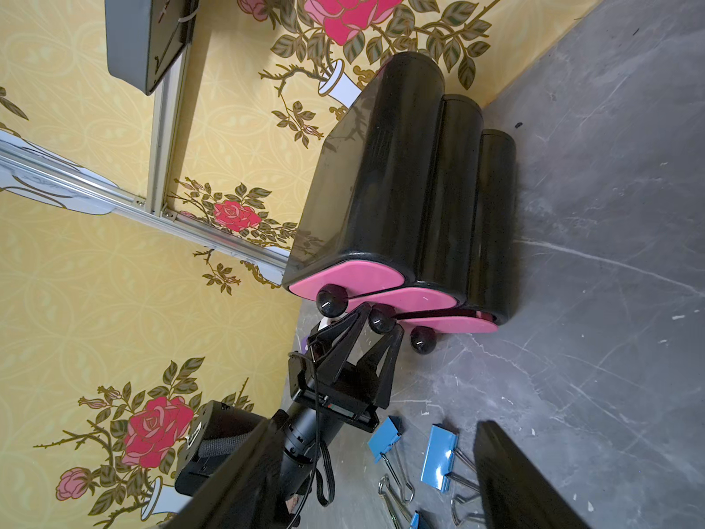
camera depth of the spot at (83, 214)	72.2 cm.
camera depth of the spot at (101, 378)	64.1 cm.
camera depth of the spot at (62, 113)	59.2 cm.
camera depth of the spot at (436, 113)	26.8 cm.
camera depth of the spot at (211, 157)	63.5 cm.
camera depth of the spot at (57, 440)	58.2 cm.
